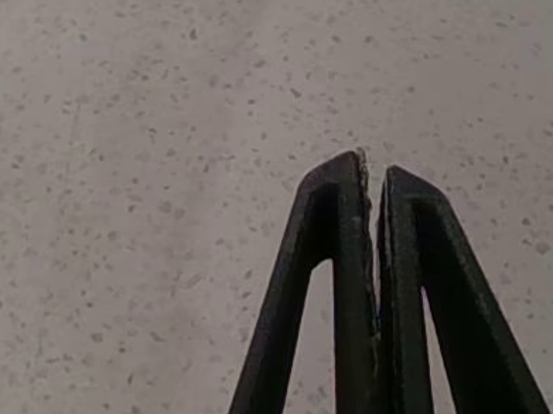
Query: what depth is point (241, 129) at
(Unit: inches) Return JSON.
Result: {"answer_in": 13.1}
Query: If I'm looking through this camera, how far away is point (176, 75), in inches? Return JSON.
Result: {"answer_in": 13.7}
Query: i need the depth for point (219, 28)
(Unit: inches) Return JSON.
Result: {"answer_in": 14.1}
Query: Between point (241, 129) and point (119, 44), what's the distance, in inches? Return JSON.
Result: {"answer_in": 2.5}
